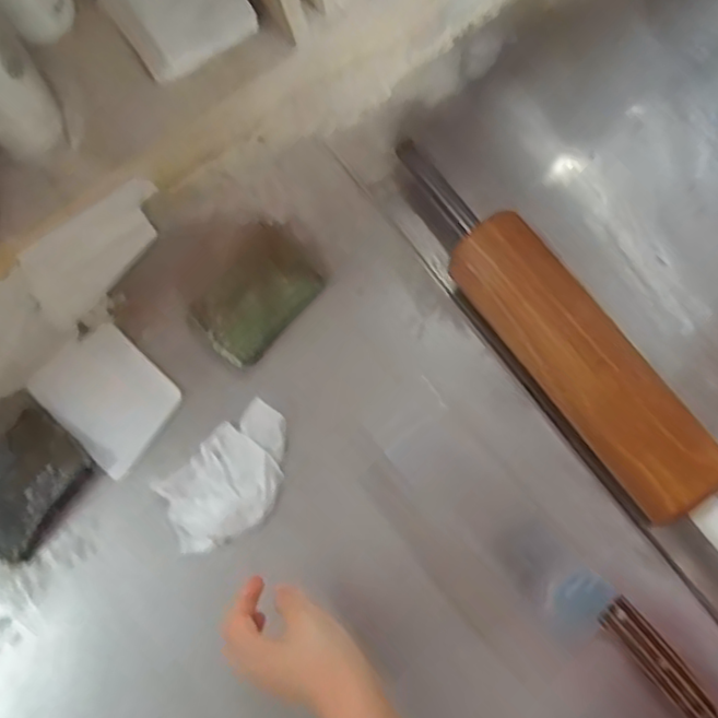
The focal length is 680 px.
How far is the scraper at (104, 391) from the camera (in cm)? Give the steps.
Endpoints: (61, 349), (153, 440)
Actual size ~ 11.8 cm
Apparent size = sqrt((153 - 61)**2 + (440 - 349)**2) = 129 px
Depth = focal length * actual size / apparent size = 680 * 11.8 / 129 = 62.2 cm
